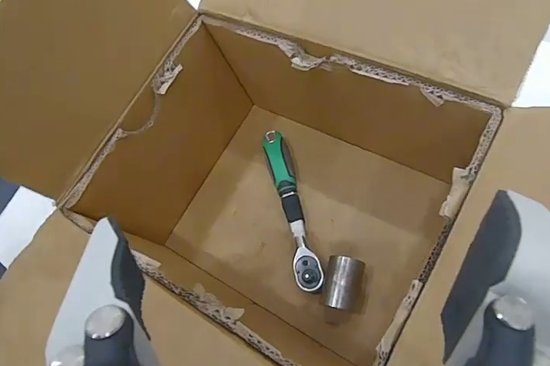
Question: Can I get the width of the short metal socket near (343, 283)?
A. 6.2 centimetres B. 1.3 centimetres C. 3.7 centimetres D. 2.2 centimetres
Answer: C.

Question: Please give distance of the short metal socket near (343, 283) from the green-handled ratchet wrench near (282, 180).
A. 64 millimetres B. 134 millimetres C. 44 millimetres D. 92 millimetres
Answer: B.

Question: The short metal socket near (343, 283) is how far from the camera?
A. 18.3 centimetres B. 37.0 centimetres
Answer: B.

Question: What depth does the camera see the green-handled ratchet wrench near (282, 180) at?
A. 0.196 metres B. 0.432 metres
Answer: B.

